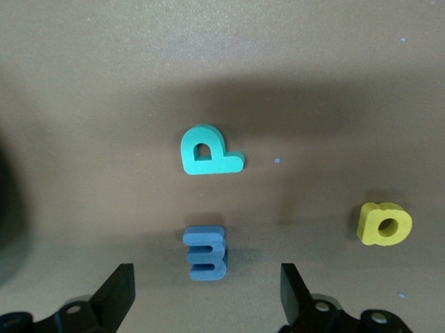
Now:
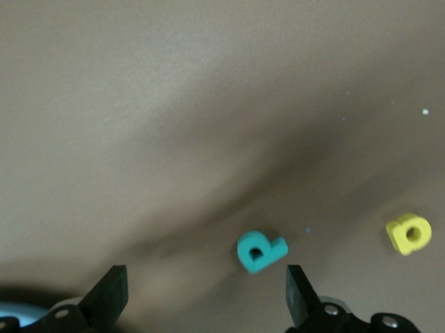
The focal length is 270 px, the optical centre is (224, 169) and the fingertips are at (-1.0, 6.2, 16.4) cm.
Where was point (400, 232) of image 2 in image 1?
[377, 218]
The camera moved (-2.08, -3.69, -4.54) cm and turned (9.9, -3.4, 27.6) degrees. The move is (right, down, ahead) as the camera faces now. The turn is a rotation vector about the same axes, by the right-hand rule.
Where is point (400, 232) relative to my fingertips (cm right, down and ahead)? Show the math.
In image 1: (377, 218)
Lens distortion: small
Without the rotation = (377, 218) rotated by (-9.9, 3.4, -27.6) degrees = (419, 182)
Parallax in y = 182 - 232 = -50 px
Pixels from centre = 182 - 169 = 13 px
Depth = (focal length * move down - pixels from centre * move ahead) / parallax = (270 * (-3.69) - 13 * (-4.54)) / (-50) = (-996.3 - (-59.02)) / (-50) = -937.28 / (-50) = 18.7 cm
Right of the camera = (x - centre x) * depth / focal length = (400 - 224) * 18.7 / 270 = 12.2 cm
Down from the camera = (y - centre y) * depth / focal length = (232 - 169) * 18.7 / 270 = 4.4 cm
Offset = (right, down, depth) - fingertips = (12.2, 4.4, 18.7) - (-1.0, 6.2, 16.4) = (13.2, -1.8, 2.3) cm
Would the fingertips close on that exact spot? no
